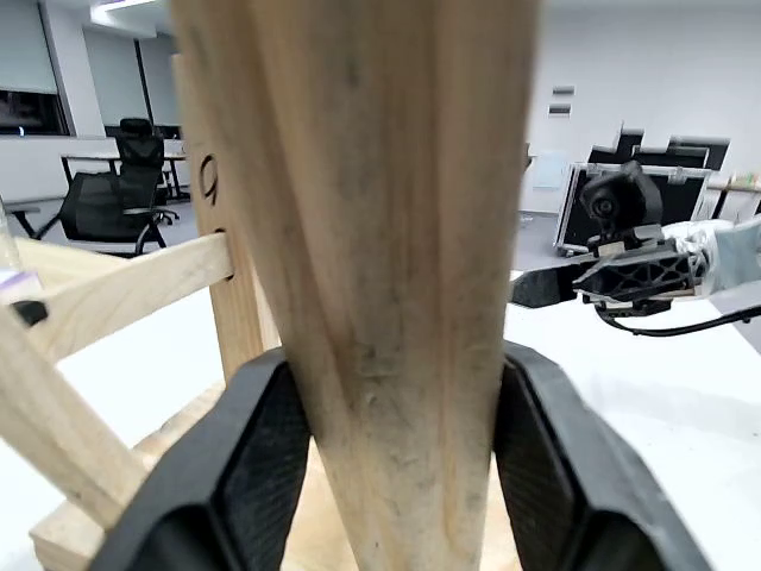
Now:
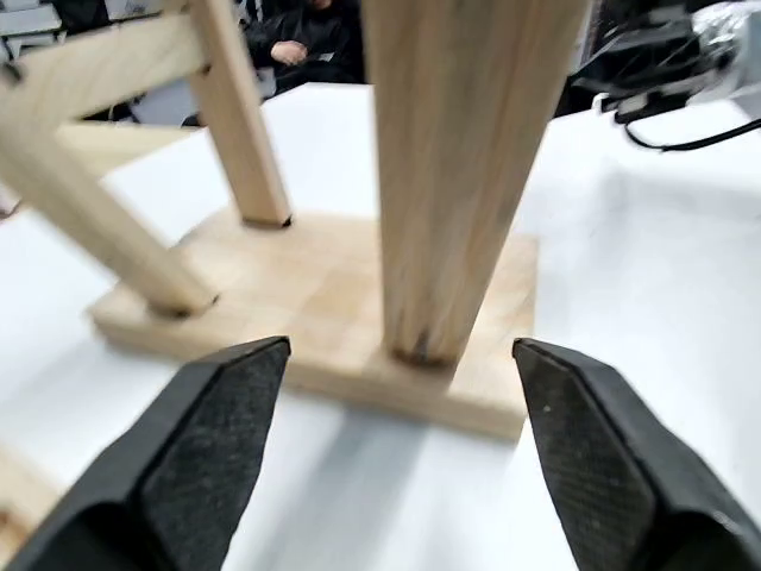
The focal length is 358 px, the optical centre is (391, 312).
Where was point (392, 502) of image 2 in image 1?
out of view
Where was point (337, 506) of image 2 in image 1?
out of view
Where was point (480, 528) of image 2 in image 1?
out of view
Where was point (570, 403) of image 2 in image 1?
on the gripper
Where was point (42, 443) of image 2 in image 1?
out of view
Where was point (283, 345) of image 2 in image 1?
on the gripper
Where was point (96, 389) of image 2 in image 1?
out of view
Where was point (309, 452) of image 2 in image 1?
out of view
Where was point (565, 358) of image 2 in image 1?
on the gripper
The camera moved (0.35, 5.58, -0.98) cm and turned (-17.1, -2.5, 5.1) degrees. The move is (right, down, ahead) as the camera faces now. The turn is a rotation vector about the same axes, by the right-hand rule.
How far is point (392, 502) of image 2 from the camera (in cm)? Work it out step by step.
Same point in image 1: out of view, so can't triangulate
Depth ≈ 14.3 cm
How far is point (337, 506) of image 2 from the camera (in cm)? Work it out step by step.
Same point in image 1: out of view, so can't triangulate
Depth ≈ 14.3 cm
